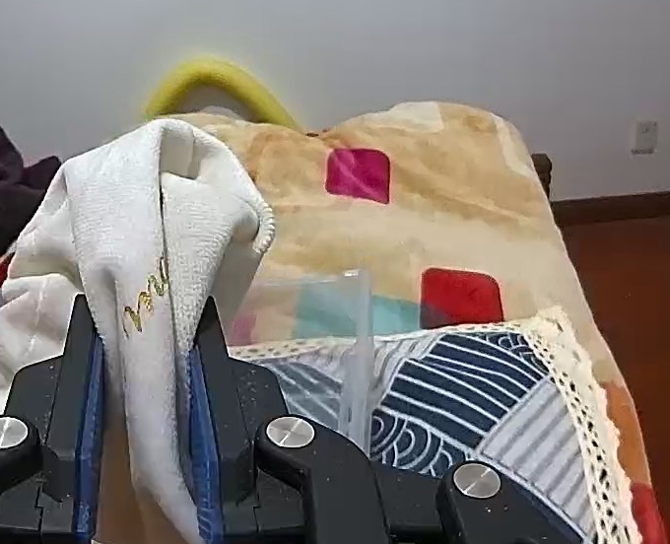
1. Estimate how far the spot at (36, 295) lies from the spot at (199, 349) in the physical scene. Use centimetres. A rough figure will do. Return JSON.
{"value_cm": 4}
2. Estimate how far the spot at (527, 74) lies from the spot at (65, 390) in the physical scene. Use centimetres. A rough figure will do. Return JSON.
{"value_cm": 166}
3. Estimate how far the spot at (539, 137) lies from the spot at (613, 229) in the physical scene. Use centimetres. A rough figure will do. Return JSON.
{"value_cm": 39}
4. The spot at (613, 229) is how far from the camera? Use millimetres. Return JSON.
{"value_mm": 1758}
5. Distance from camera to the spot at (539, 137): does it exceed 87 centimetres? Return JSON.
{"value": true}
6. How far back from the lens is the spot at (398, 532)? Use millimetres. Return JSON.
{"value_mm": 77}
